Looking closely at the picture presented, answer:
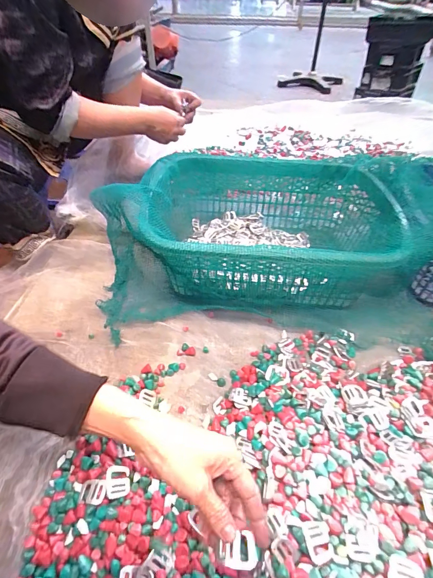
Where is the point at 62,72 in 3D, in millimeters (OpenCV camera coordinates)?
(-283, -397, 598)

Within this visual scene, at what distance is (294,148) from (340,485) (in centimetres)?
123.8

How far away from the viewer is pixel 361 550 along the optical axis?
0.317 m

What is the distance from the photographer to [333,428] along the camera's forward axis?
417 mm

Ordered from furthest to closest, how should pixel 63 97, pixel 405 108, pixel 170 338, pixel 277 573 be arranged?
pixel 405 108 → pixel 63 97 → pixel 170 338 → pixel 277 573

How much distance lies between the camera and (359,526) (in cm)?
33.1

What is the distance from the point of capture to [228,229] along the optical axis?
750mm

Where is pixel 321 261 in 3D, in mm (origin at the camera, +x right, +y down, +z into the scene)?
(161, -43, 499)

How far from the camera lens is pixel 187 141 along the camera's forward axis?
133.6cm

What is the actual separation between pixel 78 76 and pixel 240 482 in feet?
2.785

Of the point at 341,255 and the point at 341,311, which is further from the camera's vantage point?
the point at 341,311

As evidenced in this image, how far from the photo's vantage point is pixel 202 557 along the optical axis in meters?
0.322

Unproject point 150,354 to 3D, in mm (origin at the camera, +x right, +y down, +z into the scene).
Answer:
(-110, 109, 543)

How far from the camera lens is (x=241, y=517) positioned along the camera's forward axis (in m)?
0.290

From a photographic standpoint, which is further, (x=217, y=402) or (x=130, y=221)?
(x=130, y=221)

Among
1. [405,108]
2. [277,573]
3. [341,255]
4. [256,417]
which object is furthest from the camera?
[405,108]

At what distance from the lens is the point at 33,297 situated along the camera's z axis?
0.611 metres

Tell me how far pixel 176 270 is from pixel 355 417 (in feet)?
1.162

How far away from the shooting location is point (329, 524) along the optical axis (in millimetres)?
337

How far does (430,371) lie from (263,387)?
27.6 cm

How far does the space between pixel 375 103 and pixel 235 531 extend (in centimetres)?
198.2

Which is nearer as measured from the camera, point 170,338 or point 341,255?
point 341,255

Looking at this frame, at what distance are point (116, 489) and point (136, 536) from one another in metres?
0.052
